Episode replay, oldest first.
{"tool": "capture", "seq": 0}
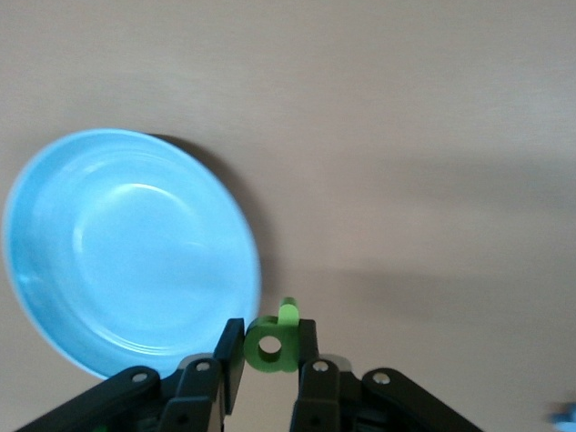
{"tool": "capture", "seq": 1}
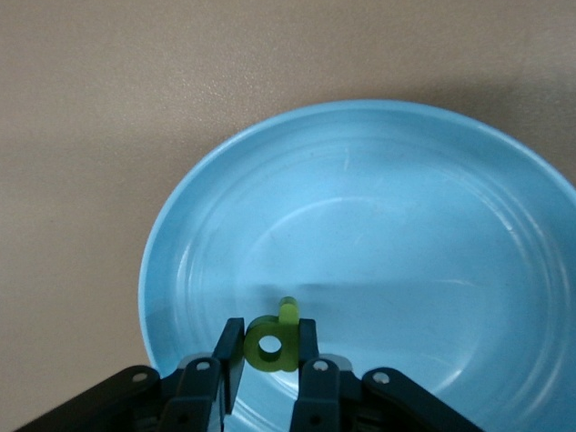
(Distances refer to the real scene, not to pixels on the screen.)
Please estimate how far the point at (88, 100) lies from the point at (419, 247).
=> 169 mm.
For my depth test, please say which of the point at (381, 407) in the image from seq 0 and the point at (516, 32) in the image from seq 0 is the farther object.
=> The point at (516, 32) in the image from seq 0.
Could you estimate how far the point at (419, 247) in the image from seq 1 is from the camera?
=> 156 mm.
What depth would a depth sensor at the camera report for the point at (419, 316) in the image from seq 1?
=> 164 mm.
